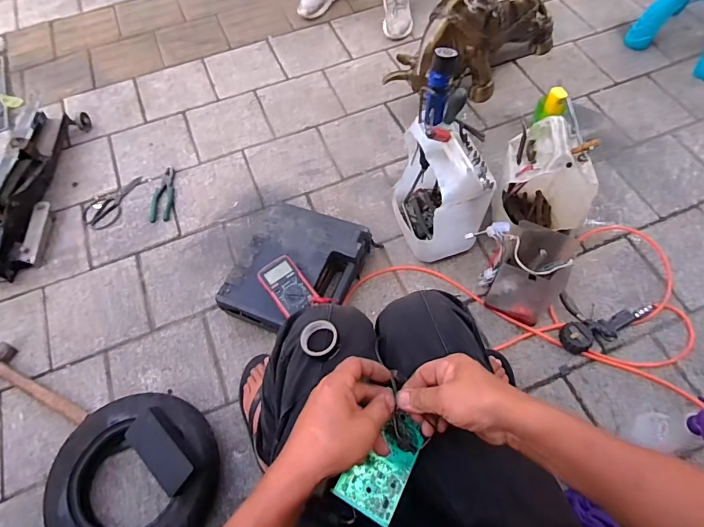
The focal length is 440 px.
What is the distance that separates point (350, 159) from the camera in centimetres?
135.7

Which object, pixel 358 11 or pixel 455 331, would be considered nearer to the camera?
pixel 455 331

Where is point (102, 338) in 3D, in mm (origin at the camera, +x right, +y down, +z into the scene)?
(-627, 189, 1107)

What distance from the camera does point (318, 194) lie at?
1.30 m

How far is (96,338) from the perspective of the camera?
1107mm

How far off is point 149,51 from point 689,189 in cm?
182.9

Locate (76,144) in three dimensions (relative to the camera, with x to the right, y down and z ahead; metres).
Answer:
(-0.875, -0.378, 1.408)

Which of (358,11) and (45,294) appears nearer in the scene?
(45,294)

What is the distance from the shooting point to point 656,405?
3.124 feet

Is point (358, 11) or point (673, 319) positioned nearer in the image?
point (673, 319)

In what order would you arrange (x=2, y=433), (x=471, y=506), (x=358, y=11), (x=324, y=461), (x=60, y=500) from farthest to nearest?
(x=358, y=11)
(x=2, y=433)
(x=60, y=500)
(x=471, y=506)
(x=324, y=461)

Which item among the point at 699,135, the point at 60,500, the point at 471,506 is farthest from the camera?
the point at 699,135

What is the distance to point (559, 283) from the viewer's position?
1079mm

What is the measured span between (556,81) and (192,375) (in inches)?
55.85

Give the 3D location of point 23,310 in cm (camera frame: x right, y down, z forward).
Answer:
(-85.0, 12.2, 114.8)

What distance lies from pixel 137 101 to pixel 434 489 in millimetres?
1509

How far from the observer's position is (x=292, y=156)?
1366 mm

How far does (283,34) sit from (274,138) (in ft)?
1.62

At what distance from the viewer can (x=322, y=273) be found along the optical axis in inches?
41.63

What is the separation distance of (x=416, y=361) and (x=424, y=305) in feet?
0.26

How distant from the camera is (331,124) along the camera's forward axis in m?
1.43

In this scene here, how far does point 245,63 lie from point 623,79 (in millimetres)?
1290

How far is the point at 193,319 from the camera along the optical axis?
111.1 centimetres
